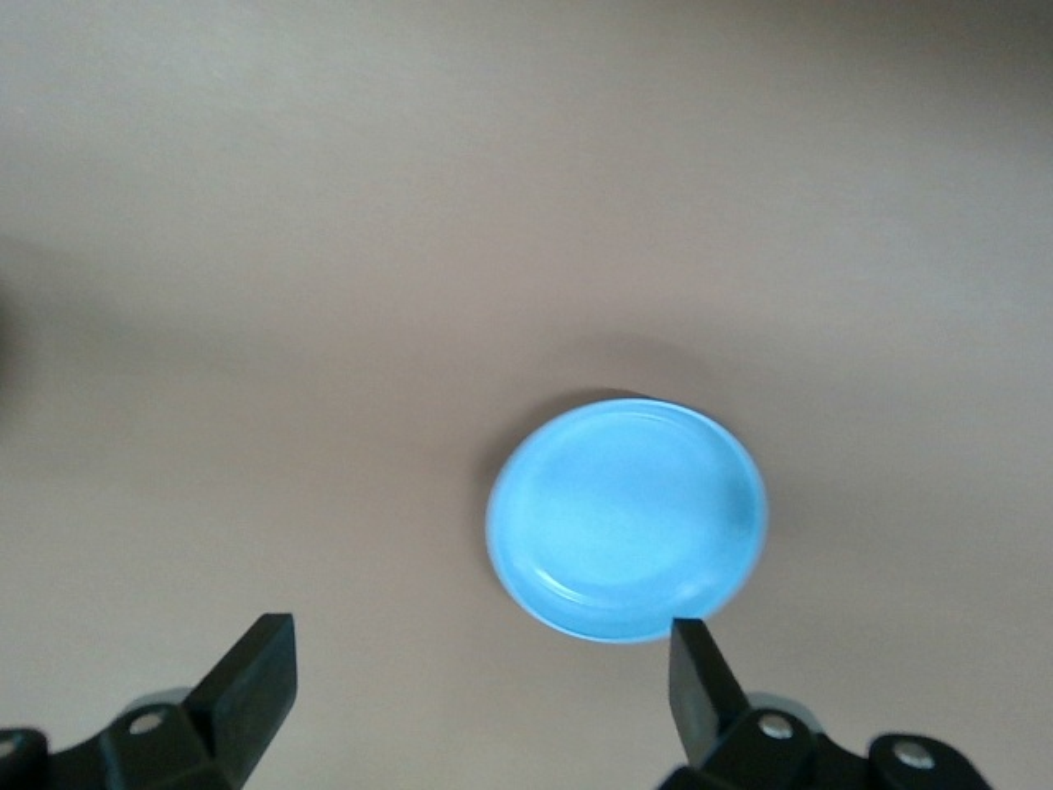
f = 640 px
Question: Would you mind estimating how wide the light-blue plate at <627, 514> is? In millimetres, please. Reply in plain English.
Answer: For the light-blue plate at <627, 514>, the width is 203 mm.

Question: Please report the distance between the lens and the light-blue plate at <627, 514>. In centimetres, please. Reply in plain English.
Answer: The distance between the lens and the light-blue plate at <627, 514> is 47 cm.

